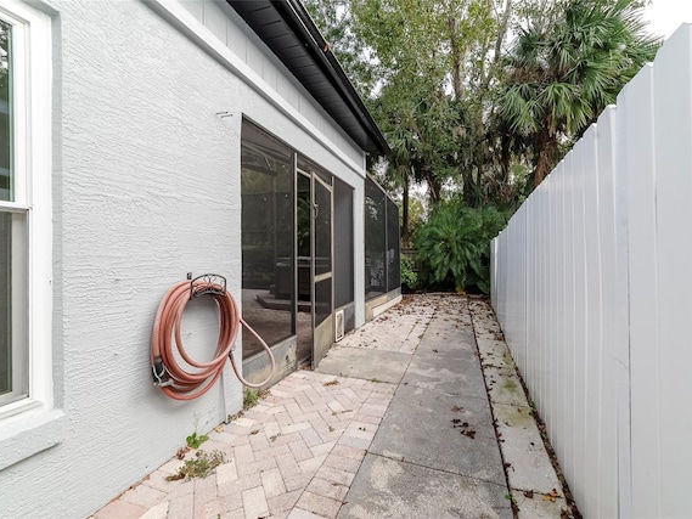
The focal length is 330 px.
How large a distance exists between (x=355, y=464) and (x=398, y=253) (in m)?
7.42

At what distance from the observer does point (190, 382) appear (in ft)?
6.79

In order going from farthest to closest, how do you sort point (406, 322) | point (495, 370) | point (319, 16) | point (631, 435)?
point (319, 16)
point (406, 322)
point (495, 370)
point (631, 435)

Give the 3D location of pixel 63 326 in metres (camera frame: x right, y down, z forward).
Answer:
(-1.26, 0.30, 1.54)

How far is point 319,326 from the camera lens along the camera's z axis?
12.8 ft

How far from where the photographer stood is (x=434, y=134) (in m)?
10.1

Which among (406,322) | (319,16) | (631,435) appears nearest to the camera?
(631,435)

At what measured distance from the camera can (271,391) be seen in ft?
10.1

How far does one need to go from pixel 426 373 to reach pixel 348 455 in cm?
160

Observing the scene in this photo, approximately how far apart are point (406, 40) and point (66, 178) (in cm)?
908

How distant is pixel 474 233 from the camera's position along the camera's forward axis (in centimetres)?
919

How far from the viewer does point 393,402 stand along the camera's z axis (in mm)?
2794

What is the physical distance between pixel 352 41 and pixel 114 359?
10438 mm

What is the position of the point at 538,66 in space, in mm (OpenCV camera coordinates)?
(4509, -4532, 7467)

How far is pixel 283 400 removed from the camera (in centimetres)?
290

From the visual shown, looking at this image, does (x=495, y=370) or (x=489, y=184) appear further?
(x=489, y=184)

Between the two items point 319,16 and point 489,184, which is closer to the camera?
point 319,16

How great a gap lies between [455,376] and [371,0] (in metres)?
9.00

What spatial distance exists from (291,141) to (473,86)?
953 centimetres

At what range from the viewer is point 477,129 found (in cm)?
1016

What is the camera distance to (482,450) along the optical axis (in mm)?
2098

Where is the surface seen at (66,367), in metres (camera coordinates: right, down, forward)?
(-1.25, 0.48, 1.54)

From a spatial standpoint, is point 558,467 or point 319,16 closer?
point 558,467
